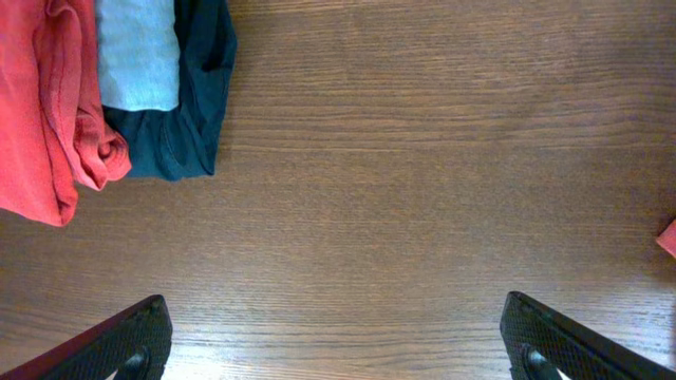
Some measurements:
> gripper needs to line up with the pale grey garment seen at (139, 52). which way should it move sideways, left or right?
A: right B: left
B
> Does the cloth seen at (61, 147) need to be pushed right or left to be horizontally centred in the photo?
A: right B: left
A
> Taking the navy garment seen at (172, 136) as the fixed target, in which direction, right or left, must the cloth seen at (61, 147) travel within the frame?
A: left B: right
B
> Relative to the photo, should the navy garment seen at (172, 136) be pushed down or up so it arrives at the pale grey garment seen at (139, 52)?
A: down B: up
B
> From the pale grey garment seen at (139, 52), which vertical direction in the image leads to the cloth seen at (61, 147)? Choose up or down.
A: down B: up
A
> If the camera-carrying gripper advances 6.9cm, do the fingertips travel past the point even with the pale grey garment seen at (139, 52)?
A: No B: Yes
A
